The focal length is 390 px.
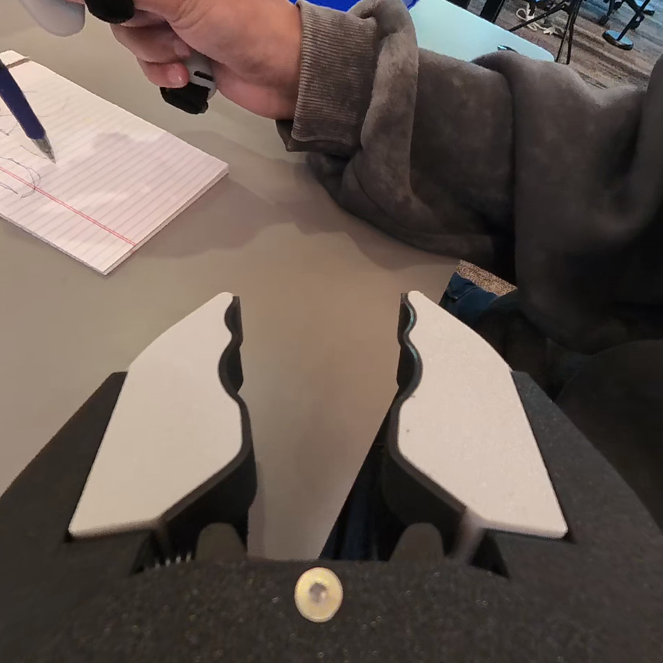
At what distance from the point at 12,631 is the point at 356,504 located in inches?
6.85

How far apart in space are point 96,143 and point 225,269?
0.469ft

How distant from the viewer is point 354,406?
0.224 meters

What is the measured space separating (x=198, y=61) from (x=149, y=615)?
0.968ft

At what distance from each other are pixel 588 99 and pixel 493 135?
6.0 cm

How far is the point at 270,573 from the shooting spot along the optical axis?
5.1cm

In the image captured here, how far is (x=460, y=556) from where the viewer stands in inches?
2.64

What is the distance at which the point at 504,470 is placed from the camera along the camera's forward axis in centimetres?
7.0

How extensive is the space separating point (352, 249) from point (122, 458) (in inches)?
9.36

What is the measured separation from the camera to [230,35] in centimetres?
21.0

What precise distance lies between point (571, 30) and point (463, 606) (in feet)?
10.831

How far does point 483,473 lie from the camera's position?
0.069 metres

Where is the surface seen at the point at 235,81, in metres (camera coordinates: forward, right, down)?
(0.251, -0.063, -0.164)

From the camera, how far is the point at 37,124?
23.1 cm

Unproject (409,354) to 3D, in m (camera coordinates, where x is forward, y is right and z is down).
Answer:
(0.098, 0.019, 0.006)

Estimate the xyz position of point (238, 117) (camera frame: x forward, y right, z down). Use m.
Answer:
(0.332, -0.081, -0.185)

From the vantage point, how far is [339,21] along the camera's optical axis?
0.760 ft

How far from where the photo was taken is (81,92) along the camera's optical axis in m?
0.299
